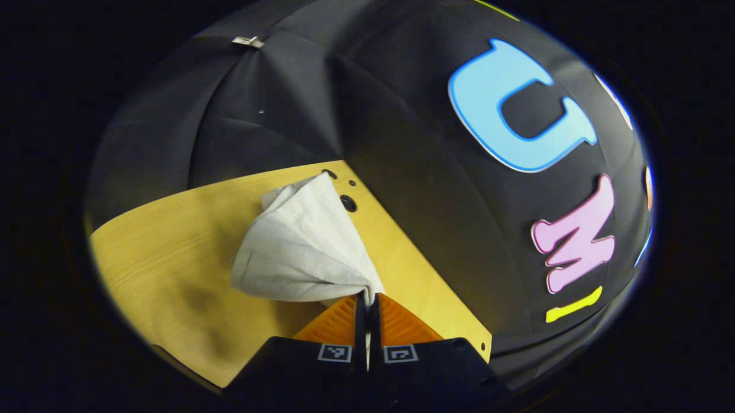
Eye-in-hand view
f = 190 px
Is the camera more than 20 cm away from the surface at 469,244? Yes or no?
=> Yes.
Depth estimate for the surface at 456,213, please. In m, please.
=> Looks like 0.428 m.
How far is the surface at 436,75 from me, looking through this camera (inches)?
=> Depth: 11.6 in.
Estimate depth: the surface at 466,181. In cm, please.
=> Roughly 37.3 cm from the viewpoint.
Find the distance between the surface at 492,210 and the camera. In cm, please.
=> 36.4 cm, roughly.
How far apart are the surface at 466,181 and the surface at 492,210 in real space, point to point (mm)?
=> roughly 100 mm
